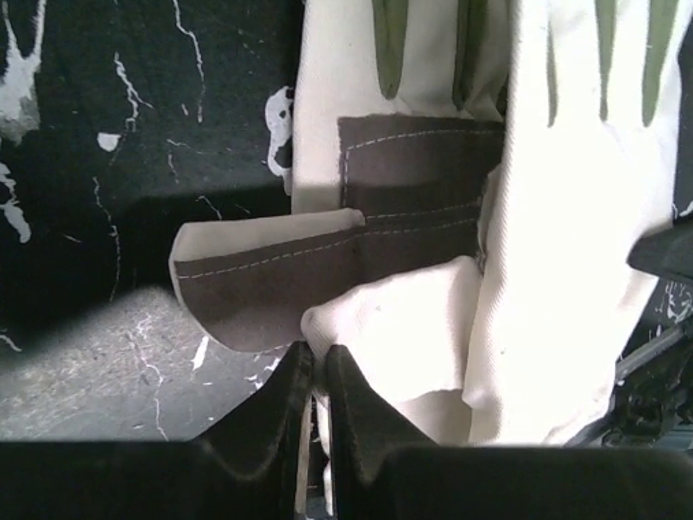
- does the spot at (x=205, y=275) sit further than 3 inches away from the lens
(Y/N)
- Y
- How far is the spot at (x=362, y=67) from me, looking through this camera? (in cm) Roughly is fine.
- 19 centimeters
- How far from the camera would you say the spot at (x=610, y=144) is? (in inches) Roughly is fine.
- 8 inches
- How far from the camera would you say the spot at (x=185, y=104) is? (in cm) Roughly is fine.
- 16 centimeters
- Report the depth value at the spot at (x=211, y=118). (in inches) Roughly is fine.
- 7 inches
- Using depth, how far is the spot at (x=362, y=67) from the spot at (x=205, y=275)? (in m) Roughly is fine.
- 0.09 meters
